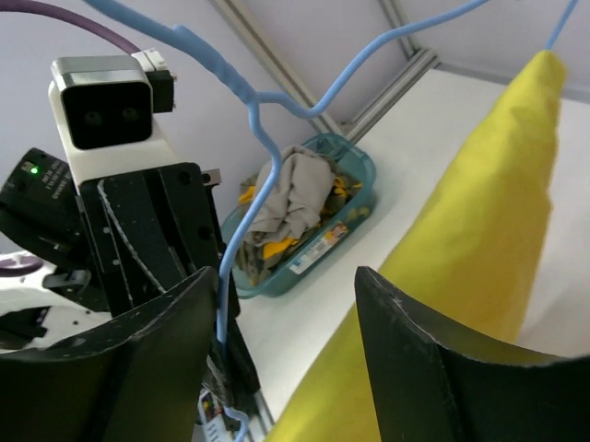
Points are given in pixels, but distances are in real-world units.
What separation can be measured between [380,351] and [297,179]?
21.59 inches

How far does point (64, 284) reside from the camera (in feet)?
0.99

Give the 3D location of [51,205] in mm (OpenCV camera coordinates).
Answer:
(-163, -12, 239)

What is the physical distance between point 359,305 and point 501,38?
0.69 metres

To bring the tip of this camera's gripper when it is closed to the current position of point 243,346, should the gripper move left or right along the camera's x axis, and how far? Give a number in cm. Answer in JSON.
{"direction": "left", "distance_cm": 1.8}

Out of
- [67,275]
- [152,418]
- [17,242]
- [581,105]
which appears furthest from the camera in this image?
[581,105]

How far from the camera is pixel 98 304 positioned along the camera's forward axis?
0.31 meters

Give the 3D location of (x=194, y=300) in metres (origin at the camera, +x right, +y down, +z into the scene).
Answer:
(-0.030, 0.023, 0.108)

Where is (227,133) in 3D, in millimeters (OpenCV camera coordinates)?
(-142, -189, 755)

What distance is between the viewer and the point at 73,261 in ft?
0.91

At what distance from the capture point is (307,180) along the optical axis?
0.63 metres

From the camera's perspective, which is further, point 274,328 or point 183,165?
point 274,328

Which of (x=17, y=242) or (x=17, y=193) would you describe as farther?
(x=17, y=242)

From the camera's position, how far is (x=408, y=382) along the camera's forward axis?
78 mm

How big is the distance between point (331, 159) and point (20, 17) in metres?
0.56

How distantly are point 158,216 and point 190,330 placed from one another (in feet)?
0.33

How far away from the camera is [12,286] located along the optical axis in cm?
34.0

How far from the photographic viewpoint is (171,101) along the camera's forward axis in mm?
202

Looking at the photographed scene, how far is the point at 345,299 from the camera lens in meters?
0.62

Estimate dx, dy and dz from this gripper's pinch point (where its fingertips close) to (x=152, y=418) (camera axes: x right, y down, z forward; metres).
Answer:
(-0.026, 0.021, -0.074)

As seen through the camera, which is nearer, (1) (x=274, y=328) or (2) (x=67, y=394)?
(2) (x=67, y=394)

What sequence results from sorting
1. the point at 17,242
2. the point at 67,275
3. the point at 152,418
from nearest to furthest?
the point at 152,418 → the point at 17,242 → the point at 67,275

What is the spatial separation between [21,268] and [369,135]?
0.68 metres

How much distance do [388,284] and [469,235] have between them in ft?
0.31

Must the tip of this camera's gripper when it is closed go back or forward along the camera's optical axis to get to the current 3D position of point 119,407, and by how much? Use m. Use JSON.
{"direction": "back", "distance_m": 0.087}

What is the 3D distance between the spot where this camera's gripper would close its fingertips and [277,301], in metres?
0.58

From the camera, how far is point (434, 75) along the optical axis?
788mm
